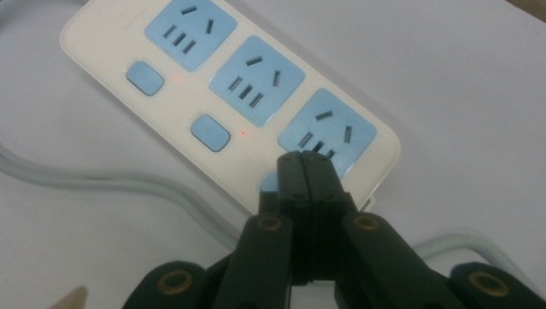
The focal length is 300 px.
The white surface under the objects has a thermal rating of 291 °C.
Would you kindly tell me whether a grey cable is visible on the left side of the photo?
Yes, a grey cable is visible on the left side.
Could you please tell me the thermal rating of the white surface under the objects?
291 °C
Camera-to-surface at (10, 208) range?
16.2 cm.
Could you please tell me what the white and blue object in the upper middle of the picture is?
It is a power strip with blue sockets and switches.
How distant is the surface at (10, 208) from the surface at (519, 109)?
29.2 cm.
Work out how far the strip at (192, 81) is from the surface at (254, 80).
3.0 cm.
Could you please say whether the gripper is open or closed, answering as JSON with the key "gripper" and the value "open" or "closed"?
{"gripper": "closed"}
